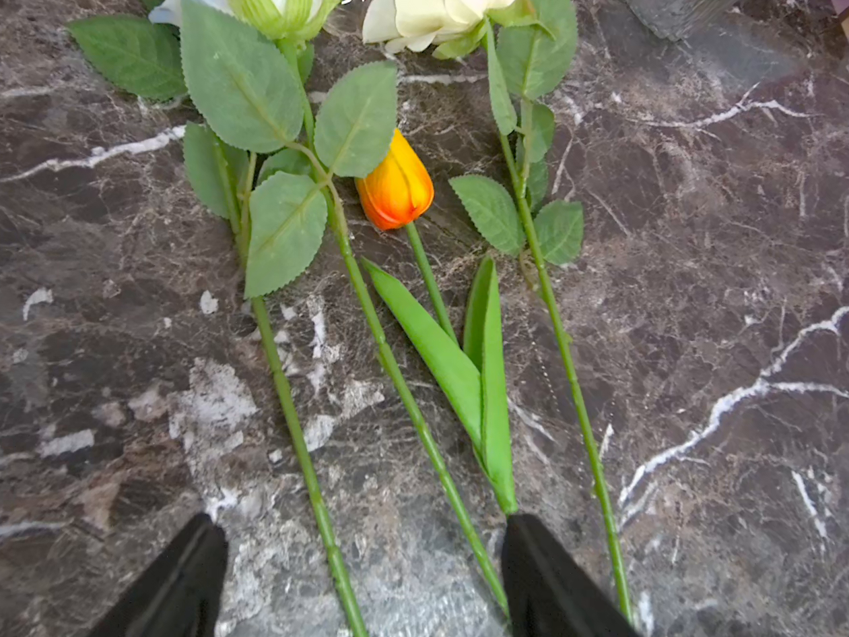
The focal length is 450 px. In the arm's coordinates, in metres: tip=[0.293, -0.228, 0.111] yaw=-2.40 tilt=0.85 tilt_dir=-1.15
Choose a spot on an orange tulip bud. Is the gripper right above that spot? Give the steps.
Orange tulip bud: pixel (394, 190)
Where the gripper would land: (282, 493)
Gap right in the picture: about 0.037 m
Gap up in the picture: about 0.118 m
Picture right, in the arm's axes = (cos(yaw), sin(yaw)) = (cos(-2.40), sin(-2.40)) = (-0.737, -0.675)
Picture up, in the arm's axes = (-sin(yaw), cos(yaw)) = (0.675, -0.737)
Move = gap right * picture right + gap up * picture up = 0.037 * (-0.737, -0.675) + 0.118 * (0.675, -0.737) = (0.052, -0.112) m
Goal = tip + move = (0.293, -0.228) + (0.052, -0.112) = (0.345, -0.340) m
Length of the move = sqrt(0.052^2 + (-0.112)^2) = 0.123 m
Lined up (within 0.02 m)? 0.123 >= 0.02, so no
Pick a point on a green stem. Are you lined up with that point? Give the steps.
Green stem: pixel (412, 232)
Where the gripper would land: (282, 493)
Gap right in the picture: about 0.051 m
Gap up in the picture: about 0.106 m
Picture right, in the arm's axes = (cos(yaw), sin(yaw)) = (cos(-2.40), sin(-2.40)) = (-0.737, -0.675)
Picture up, in the arm's axes = (-sin(yaw), cos(yaw)) = (0.675, -0.737)
Move = gap right * picture right + gap up * picture up = 0.051 * (-0.737, -0.675) + 0.106 * (0.675, -0.737) = (0.034, -0.113) m
Goal = tip + move = (0.293, -0.228) + (0.034, -0.113) = (0.327, -0.341) m
Length of the move = sqrt(0.034^2 + (-0.113)^2) = 0.118 m
Lined up (within 0.02 m)? 0.118 >= 0.02, so no
